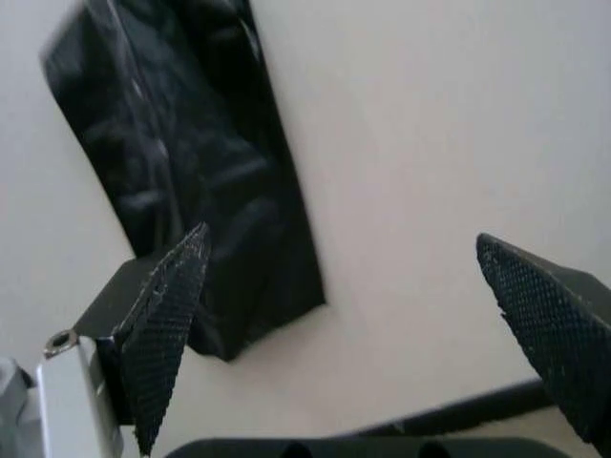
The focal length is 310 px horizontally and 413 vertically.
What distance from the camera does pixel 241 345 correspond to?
1.629ft

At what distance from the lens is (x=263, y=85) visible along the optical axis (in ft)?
1.422

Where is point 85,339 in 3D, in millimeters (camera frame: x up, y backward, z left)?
(-18, -67, 48)

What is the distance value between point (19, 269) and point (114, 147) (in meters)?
0.307

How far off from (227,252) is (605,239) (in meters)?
0.607

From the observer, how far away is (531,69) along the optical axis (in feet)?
1.417

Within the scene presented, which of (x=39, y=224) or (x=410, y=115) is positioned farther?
(x=39, y=224)

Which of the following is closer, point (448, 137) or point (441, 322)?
point (448, 137)

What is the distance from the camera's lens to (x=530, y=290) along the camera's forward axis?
9.4 centimetres

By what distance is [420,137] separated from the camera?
46.7cm

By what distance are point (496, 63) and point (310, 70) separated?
26.3 centimetres

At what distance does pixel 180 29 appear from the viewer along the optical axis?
1.364 ft

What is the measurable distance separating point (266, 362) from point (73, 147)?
0.436 metres

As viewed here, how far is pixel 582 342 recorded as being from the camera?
0.257 feet

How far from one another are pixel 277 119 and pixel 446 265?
33.4 centimetres

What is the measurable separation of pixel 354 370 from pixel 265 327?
0.653 ft

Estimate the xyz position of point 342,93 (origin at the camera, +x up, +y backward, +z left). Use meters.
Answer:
(0.152, -0.456, -0.058)

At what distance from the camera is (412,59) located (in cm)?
43.7

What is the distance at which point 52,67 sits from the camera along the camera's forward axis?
43.4cm

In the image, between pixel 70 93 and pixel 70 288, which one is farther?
pixel 70 288

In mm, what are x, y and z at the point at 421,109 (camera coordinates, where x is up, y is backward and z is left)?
(135, -455, -175)
